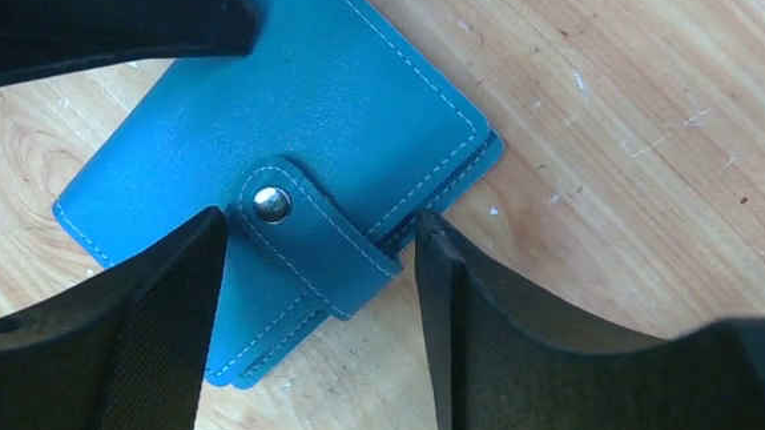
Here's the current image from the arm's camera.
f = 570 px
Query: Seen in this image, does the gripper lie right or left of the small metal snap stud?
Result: right
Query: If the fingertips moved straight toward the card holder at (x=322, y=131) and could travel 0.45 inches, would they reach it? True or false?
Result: false
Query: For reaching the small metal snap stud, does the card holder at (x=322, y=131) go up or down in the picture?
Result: down
